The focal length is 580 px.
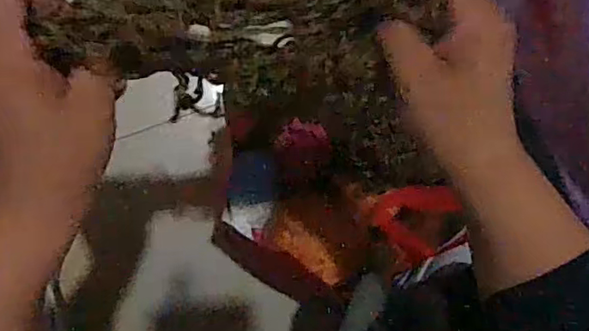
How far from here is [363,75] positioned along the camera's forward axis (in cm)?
29.4

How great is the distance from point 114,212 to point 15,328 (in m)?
0.463

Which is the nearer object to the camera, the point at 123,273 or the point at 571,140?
the point at 571,140

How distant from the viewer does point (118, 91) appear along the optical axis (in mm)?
280

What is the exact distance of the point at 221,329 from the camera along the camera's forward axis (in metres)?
0.741

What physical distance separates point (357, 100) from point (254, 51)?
0.195 feet

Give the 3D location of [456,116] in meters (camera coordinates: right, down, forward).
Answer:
(0.081, -0.025, 0.285)

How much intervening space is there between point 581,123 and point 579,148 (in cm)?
2.7

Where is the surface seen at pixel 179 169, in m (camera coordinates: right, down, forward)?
(-0.144, 0.005, 0.734)

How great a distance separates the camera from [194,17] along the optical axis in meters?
0.270

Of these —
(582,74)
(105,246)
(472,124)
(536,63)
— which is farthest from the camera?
(105,246)

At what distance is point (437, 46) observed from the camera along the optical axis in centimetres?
27.7

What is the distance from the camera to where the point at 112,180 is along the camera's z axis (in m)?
0.703

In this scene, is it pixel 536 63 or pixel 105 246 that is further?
pixel 105 246

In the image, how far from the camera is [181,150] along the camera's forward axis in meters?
0.734

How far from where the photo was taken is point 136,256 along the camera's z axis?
72.0 centimetres

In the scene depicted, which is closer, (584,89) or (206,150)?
(584,89)

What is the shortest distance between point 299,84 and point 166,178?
0.461 meters

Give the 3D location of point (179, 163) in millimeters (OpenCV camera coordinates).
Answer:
(-145, -3, 734)

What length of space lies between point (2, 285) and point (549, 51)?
0.498 m

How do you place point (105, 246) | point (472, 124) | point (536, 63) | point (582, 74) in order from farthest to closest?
1. point (105, 246)
2. point (536, 63)
3. point (582, 74)
4. point (472, 124)

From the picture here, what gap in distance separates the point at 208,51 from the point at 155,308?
51.2 centimetres

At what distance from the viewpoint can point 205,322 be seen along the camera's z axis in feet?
2.424
